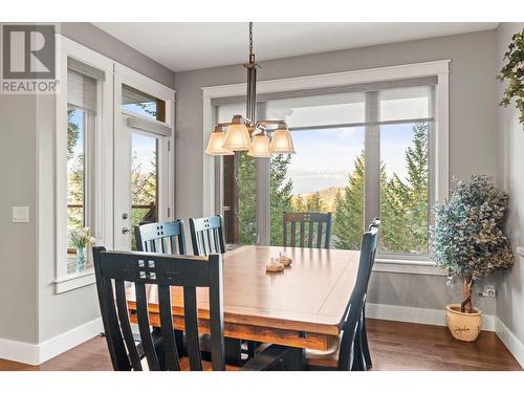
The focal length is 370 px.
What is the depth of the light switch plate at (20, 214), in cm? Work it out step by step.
Edge pixels: (12, 214), (29, 214)
Real size ≈ 12.7 cm
Size in pixels = 29 - 12 = 17 px
Distance = focal length · real size / size in pixels = 370 · 12.7 / 17 = 276.4 cm
